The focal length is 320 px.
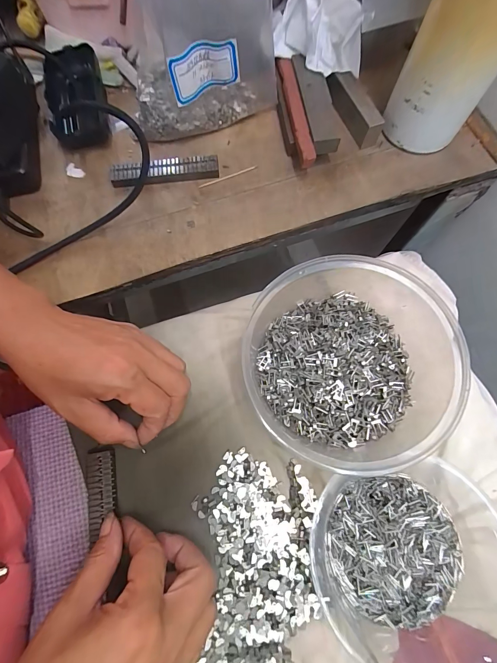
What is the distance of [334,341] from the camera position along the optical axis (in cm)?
22.5

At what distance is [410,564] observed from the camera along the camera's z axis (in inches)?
8.51

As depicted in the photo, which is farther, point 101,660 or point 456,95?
point 456,95

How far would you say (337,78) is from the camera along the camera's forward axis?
0.987 ft

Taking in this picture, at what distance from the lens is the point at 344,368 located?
0.22 m

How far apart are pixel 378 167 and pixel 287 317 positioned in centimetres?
17.8

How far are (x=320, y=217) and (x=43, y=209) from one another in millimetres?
250

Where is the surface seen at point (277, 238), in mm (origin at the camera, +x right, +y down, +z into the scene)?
(26, -84, 288)

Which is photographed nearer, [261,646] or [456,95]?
[261,646]

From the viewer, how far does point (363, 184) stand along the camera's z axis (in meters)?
0.29

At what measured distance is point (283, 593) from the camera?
217 millimetres

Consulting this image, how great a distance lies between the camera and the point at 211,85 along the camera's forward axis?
275 millimetres

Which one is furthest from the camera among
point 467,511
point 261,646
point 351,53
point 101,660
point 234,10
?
point 351,53

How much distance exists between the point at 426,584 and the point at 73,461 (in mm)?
266

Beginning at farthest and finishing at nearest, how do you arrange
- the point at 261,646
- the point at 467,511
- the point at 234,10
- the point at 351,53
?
the point at 351,53 → the point at 234,10 → the point at 467,511 → the point at 261,646

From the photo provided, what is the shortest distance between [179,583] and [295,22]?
1.496ft

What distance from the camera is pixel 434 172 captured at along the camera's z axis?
29.7cm

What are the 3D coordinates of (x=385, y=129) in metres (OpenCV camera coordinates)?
(0.126, -0.187, 0.296)

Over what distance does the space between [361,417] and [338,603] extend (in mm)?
120

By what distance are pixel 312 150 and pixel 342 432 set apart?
22.9 cm

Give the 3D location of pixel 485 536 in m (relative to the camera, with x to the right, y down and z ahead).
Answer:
(0.171, 0.148, 0.233)

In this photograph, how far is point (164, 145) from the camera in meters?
0.31

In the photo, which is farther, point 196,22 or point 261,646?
point 196,22
